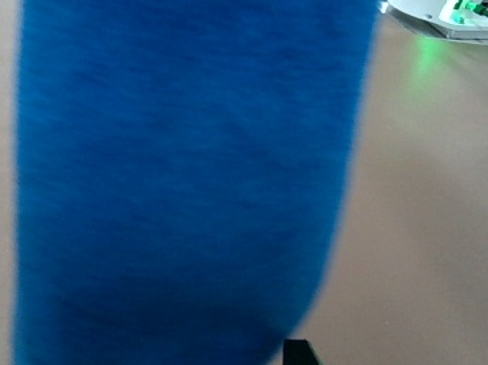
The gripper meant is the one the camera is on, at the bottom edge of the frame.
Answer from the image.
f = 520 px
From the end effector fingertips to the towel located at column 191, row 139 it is 8 cm.
